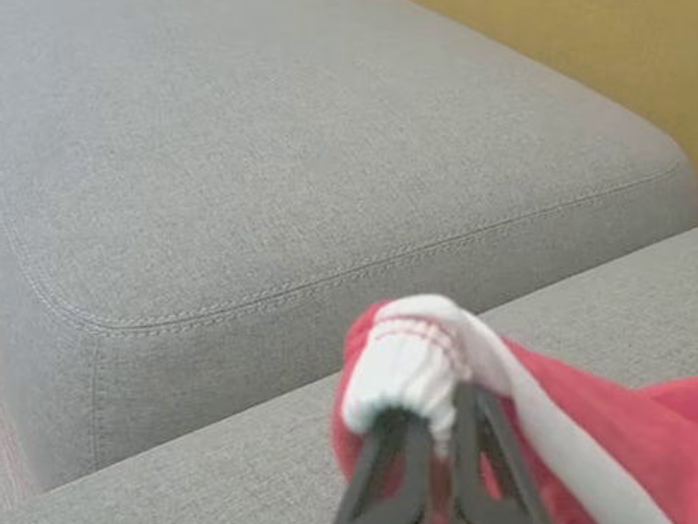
Prompt: Who's farther from the camera here, pixel (472, 296) or the grey seat @ (255, 119)?
Response: the grey seat @ (255, 119)

Prompt: Estimate the camera's range to pixel (203, 114).
Response: 611 millimeters

Prompt: Work out whether pixel (155, 122) or pixel (75, 430) is the more distant one.
Response: pixel (155, 122)

